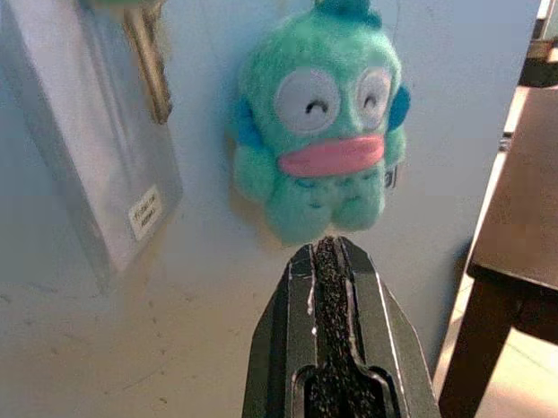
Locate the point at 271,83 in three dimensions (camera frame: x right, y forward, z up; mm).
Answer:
(-3, 128, 43)

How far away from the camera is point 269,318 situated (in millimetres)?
78

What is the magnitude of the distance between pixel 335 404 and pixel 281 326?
0.057ft

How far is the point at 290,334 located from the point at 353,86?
0.092 metres

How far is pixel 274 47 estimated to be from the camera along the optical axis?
0.128m

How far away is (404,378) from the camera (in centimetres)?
6.3

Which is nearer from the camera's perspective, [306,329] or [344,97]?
[306,329]

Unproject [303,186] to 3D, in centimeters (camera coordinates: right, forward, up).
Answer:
(0.9, 14.2, 0.8)

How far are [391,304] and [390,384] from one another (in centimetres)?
2.0

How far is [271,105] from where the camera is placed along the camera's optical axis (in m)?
0.131

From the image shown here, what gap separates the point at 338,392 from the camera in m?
0.062

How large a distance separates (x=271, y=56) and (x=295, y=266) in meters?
0.077

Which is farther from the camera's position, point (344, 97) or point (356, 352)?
point (344, 97)

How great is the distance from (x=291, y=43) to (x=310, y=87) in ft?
0.054

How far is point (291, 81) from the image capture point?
127mm

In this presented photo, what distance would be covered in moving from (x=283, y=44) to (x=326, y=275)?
8.4cm

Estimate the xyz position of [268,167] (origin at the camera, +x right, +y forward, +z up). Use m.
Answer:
(-0.004, 0.141, 0.016)

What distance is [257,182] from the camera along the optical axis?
141mm

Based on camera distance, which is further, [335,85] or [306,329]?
[335,85]

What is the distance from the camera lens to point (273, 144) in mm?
138

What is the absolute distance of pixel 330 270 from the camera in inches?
3.41
